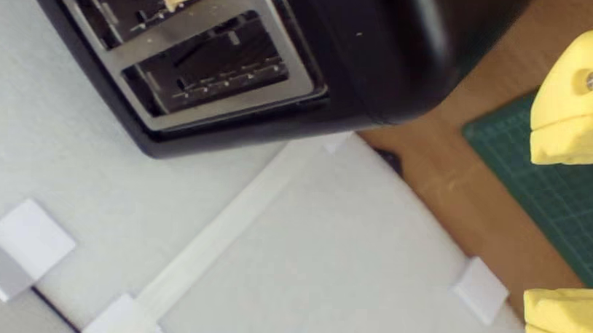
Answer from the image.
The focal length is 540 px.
Can you estimate how wide the white block at pixel (479, 289) actually is?
Roughly 7.7 centimetres.
Which is farther away in this picture, the white block at pixel (479, 289) or the toaster at pixel (369, 17)?
Probably the white block.
